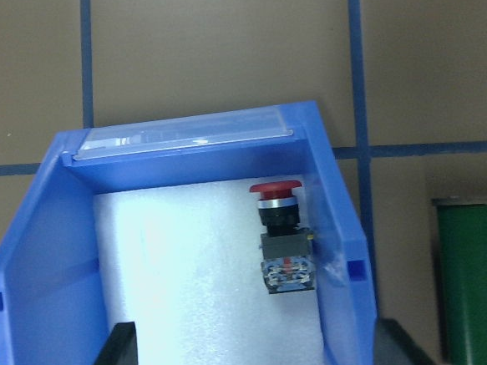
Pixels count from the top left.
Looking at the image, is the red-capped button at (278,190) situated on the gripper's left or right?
right
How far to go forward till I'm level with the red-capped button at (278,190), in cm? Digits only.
14.9
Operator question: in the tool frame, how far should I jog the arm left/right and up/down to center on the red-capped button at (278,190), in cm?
right by 3.1; up by 4.2
